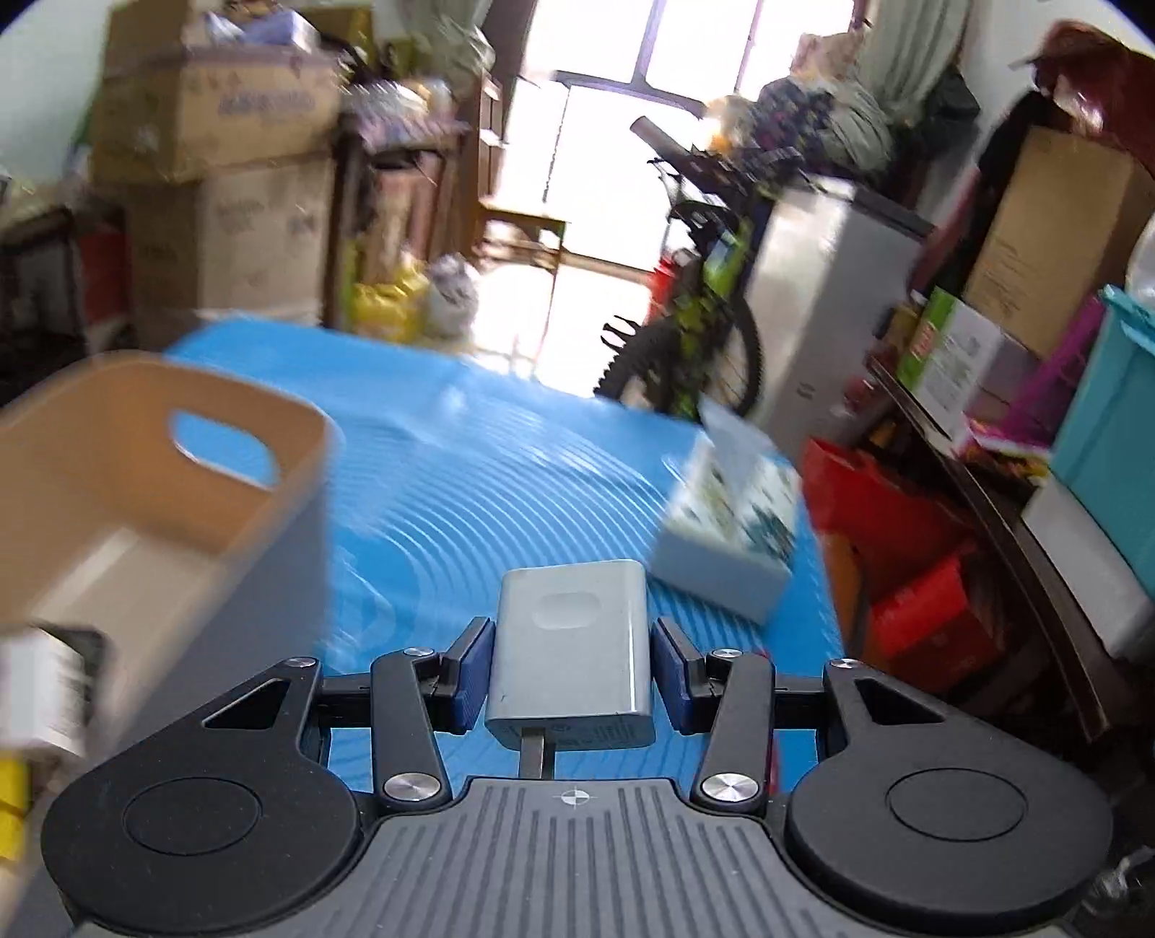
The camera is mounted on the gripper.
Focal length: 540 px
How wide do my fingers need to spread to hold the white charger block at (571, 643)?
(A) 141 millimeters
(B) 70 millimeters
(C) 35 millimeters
(C) 35 millimeters
